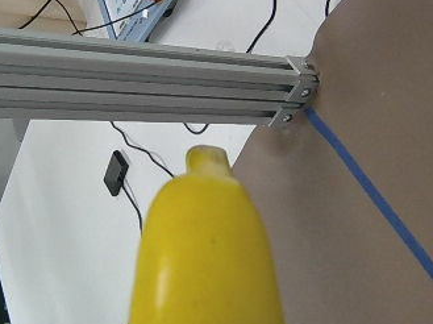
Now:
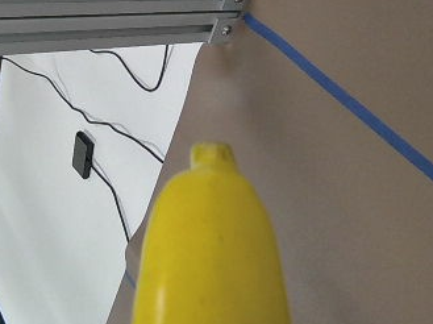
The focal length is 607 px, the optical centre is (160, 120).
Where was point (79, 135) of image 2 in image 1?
[116, 153]
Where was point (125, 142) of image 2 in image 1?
[160, 174]
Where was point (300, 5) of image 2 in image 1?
[363, 117]
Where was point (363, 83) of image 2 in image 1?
[409, 205]
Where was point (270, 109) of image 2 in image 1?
[314, 200]
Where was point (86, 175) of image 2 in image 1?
[115, 193]
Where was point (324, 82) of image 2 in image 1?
[372, 192]
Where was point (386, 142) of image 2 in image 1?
[420, 264]
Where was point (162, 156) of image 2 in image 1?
hidden
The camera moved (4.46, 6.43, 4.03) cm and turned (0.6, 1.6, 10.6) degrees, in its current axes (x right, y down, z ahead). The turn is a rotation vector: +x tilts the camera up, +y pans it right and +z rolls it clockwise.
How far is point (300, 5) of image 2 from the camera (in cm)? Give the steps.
In image 1: (363, 117)
Lens distortion: small
Without the rotation = (363, 117) rotated by (-0.6, -1.6, -10.6) degrees = (341, 88)
Parallax in y = 88 - 5 = 83 px
Pixels from centre = 88 - 120 = -32 px
Depth = (focal length * move down - pixels from centre * move ahead) / parallax = (607 * 6.43 - (-32) * 4.03) / 83 = (3903.01 - (-128.96)) / 83 = 4031.97 / 83 = 48.6 cm
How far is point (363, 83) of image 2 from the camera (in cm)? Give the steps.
In image 1: (409, 205)
Lens distortion: small
Without the rotation = (409, 205) rotated by (-0.6, -1.6, -10.6) degrees = (402, 165)
Parallax in y = 165 - 83 = 82 px
Pixels from centre = 165 - 120 = 45 px
Depth = (focal length * move down - pixels from centre * move ahead) / parallax = (607 * 6.43 - 45 * 4.03) / 82 = (3903.01 - 181.35) / 82 = 3721.66 / 82 = 45.4 cm
